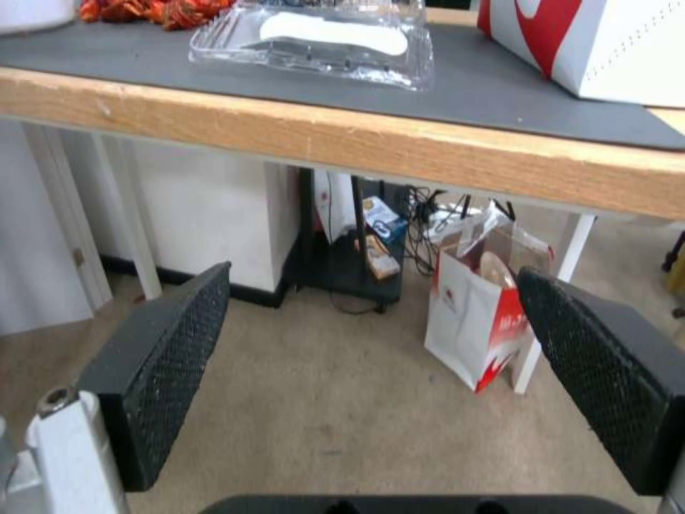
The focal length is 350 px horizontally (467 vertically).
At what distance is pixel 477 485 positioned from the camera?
3.026 feet

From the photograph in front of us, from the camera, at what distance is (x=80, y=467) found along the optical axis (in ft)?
0.181

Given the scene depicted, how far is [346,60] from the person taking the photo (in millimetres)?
282

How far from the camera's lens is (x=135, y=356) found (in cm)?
7.1

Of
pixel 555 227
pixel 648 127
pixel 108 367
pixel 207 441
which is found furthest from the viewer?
pixel 555 227

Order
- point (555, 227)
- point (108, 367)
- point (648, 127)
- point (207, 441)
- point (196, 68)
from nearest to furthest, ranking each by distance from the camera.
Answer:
1. point (108, 367)
2. point (648, 127)
3. point (196, 68)
4. point (207, 441)
5. point (555, 227)

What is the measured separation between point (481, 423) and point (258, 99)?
1040 mm

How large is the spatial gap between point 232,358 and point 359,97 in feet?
3.384

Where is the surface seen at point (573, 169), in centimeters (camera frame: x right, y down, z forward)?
(13.2, -3.9, 19.7)

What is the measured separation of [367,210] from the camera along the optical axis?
1496mm

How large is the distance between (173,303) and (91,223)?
1.490 m

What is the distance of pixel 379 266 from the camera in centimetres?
126.4

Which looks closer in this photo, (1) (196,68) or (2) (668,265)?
(1) (196,68)

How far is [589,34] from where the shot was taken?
254mm

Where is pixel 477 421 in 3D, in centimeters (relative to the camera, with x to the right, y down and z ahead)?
(40.6, 36.8, 104.6)

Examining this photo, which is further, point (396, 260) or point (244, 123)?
point (396, 260)

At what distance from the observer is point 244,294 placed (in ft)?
4.142

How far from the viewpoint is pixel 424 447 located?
39.08 inches

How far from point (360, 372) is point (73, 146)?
1.106 metres

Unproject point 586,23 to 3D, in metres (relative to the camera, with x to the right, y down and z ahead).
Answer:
(0.183, -0.133, 0.257)

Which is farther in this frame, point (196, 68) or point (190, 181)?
point (190, 181)

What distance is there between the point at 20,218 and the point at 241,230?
621mm

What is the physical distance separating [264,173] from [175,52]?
2.336 feet
